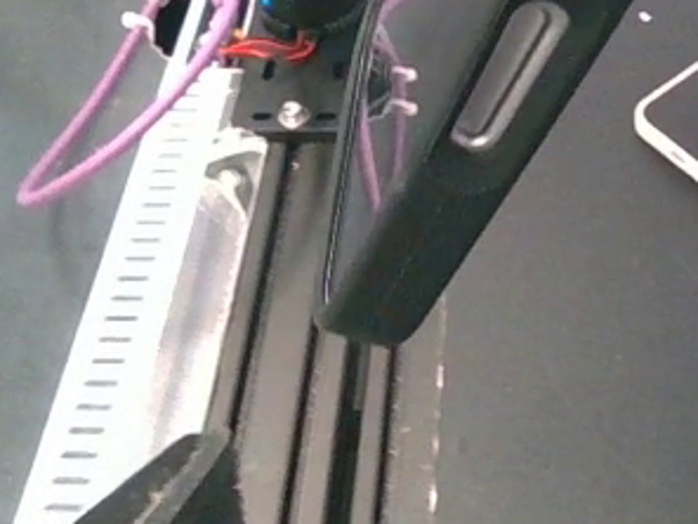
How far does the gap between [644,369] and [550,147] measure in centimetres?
13.4

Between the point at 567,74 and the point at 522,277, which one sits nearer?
the point at 567,74

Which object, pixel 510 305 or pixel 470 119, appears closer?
pixel 470 119

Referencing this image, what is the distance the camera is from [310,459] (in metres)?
0.40

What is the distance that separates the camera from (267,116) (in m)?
0.51

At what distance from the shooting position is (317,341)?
0.44 meters

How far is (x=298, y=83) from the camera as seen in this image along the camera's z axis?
51.4 cm

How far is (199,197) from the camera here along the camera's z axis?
1.614 feet

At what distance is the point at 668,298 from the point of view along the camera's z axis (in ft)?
1.37

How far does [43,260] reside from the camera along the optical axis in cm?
48.4

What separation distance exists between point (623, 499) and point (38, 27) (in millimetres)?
443

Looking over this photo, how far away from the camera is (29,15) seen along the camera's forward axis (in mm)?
595

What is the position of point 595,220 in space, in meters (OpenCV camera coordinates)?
(0.122, -0.020, 0.448)

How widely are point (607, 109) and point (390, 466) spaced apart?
22.4 centimetres

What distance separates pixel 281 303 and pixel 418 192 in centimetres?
35.4

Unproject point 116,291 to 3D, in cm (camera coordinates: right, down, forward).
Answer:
(-11.1, 1.3, 46.7)

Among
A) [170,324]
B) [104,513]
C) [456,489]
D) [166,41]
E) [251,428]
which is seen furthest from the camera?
[166,41]

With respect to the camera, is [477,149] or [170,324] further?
[170,324]

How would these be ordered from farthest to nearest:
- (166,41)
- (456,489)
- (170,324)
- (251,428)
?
(166,41)
(170,324)
(251,428)
(456,489)

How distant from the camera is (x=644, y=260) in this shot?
16.99 inches

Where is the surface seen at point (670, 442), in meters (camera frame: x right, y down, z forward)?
(0.134, 0.075, 0.382)

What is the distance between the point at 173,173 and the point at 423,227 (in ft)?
1.37

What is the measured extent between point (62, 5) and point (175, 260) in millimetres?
225
